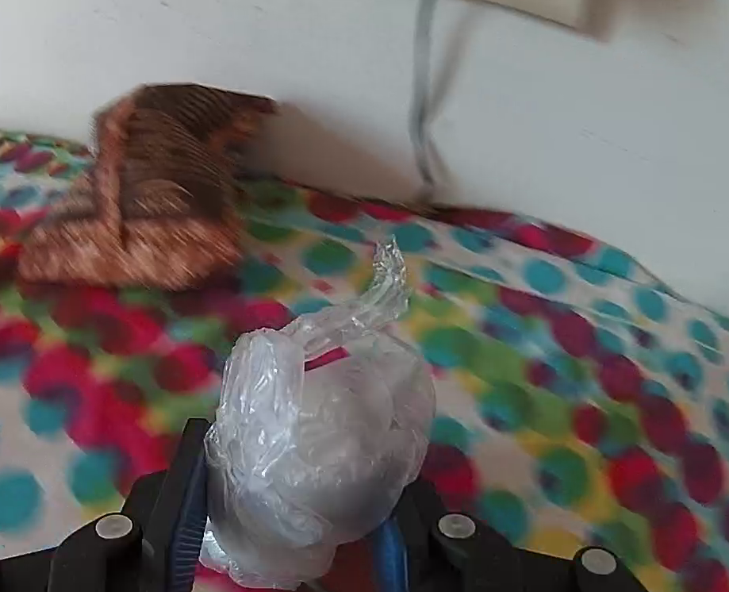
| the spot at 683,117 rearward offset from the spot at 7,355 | 30 mm |
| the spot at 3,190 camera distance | 238 mm |
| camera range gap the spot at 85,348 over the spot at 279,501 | 85 mm |
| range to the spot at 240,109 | 229 mm |
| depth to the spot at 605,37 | 177 mm |
